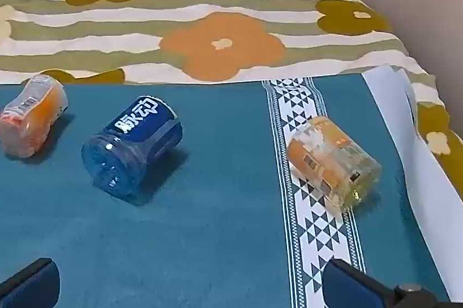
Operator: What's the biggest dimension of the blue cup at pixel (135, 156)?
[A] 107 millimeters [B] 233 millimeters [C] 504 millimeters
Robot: [A]
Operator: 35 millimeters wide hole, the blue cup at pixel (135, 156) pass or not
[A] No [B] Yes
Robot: [A]
